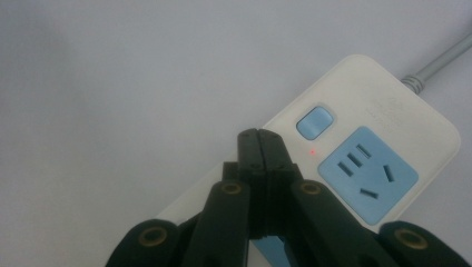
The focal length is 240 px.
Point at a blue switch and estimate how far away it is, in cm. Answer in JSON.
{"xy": [314, 121], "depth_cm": 11.9}
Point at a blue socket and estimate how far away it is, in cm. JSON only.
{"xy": [369, 174], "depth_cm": 11.0}
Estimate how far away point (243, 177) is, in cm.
7.9
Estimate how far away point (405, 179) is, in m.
0.109
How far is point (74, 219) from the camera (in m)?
0.133
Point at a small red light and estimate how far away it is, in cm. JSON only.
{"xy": [312, 151], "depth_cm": 11.4}
